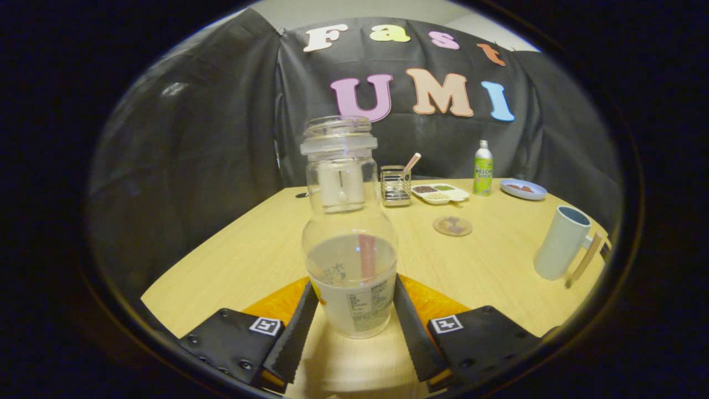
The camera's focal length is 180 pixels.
Question: Which object has the greater depth, point (247, 209) or point (353, 226)?
Answer: point (247, 209)

Question: I need to know if point (339, 279) is closer than 6 cm to the camera. (yes/no)
Answer: no

Question: Along the viewing direction, how far away is point (455, 259) in centimetres? A rough figure will do.
Answer: 23

Question: Distance from point (339, 279) to point (353, 226) in centimetres? A rough figure will do.
Answer: 4

